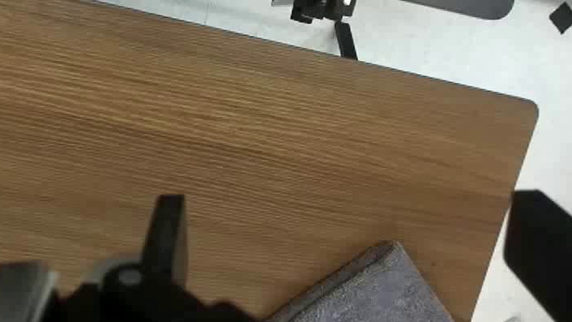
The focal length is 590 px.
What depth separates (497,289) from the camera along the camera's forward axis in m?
1.490

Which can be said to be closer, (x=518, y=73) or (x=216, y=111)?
(x=216, y=111)

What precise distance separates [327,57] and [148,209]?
23.9 centimetres

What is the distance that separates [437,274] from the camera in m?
0.695

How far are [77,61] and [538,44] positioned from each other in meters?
1.195

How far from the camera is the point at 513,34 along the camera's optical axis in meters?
1.408

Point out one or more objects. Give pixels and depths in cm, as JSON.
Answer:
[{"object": "towel", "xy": [379, 302], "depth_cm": 65.9}]

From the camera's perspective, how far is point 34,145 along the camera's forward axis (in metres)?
0.559

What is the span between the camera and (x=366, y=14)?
4.324ft

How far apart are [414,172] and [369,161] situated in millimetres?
53

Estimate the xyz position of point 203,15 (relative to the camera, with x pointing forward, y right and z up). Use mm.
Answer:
(1172, -165, 289)

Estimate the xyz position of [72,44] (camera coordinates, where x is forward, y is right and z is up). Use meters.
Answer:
(0.542, -0.199, 0.109)

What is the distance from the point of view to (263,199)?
625 mm

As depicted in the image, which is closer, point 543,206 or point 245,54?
point 543,206

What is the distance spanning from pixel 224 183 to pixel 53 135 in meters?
0.175

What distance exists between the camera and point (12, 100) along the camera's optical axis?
21.39 inches

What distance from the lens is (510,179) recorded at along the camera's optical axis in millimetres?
685

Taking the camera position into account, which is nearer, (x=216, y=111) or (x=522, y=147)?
(x=216, y=111)
